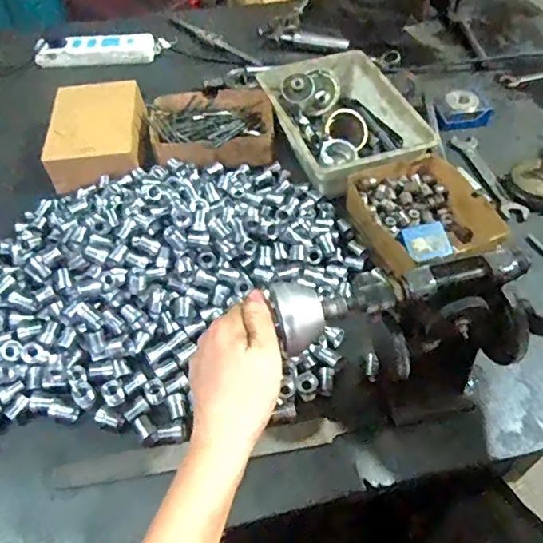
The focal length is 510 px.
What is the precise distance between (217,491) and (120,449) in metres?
0.21

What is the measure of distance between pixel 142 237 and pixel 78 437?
0.684ft

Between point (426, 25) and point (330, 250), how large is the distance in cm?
66.3

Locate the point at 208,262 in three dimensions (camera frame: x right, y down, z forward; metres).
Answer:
(-0.071, -0.010, 0.565)

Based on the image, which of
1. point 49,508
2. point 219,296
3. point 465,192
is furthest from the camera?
point 465,192

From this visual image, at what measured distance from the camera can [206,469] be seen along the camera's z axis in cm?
30.4

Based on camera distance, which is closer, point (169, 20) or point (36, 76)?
point (36, 76)

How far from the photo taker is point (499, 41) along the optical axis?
95.0cm

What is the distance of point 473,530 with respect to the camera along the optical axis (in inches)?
21.21

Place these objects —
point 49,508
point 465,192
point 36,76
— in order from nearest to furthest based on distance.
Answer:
point 49,508 < point 465,192 < point 36,76

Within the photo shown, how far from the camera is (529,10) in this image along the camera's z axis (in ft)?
3.42

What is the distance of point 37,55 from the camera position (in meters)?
0.90

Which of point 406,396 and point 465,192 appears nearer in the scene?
point 406,396

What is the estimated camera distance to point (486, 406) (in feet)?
1.62

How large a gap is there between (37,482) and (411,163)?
1.805 ft

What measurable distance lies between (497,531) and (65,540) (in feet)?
1.40

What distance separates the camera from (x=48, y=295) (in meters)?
0.53

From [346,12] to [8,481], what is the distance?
0.95 metres

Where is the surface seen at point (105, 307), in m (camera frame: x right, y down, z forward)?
(-0.173, 0.038, 0.529)

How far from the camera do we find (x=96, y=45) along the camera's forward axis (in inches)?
35.27

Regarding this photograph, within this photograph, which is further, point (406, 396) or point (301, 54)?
point (301, 54)

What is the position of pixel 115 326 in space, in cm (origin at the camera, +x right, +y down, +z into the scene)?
(-16.0, 5.6, 52.1)

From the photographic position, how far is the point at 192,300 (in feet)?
1.77
